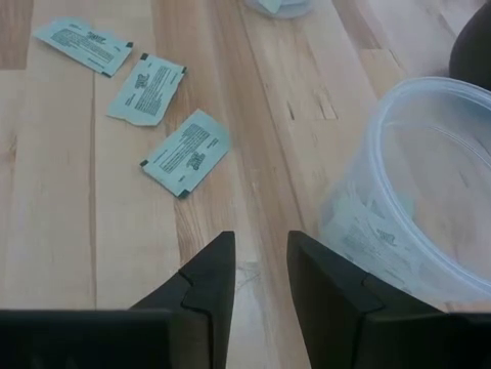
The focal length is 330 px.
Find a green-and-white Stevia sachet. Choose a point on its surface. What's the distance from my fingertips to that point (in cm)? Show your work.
Where the fingertips would meet: at (262, 244), depth ≈ 10.9 cm
Green-and-white Stevia sachet: at (89, 45), depth ≈ 23.9 cm
Ahead = object depth - fingertip depth = 23.9 - 10.9 = 13.0 cm
Right of the fingertips ≈ -11.3 cm
Down from the fingertips ≈ -12.1 cm
Distance = sqrt(ahead^2 + right^2 + down^2) = sqrt(13.0^2 + (-11.3)^2 + (-12.1)^2) = 21.0 cm
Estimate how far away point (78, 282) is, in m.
0.169
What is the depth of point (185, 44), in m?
0.260
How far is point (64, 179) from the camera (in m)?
0.192
